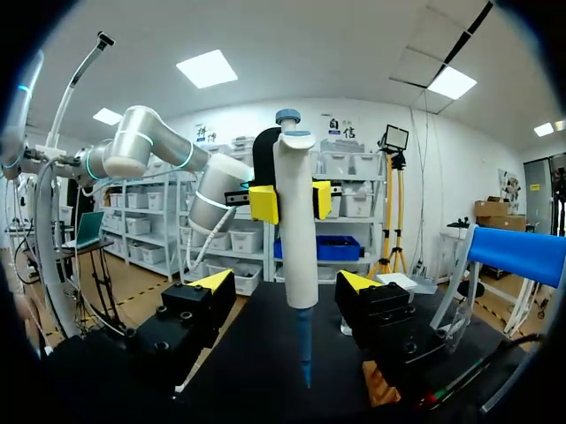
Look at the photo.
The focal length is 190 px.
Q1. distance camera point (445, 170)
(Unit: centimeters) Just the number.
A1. 206.2

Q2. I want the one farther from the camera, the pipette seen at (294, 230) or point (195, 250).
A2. point (195, 250)

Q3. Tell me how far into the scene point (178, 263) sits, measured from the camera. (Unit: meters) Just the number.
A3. 2.277

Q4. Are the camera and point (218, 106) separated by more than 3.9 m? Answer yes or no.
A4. No.

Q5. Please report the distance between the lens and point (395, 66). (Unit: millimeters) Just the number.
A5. 1385

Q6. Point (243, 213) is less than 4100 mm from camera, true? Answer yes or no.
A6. Yes.

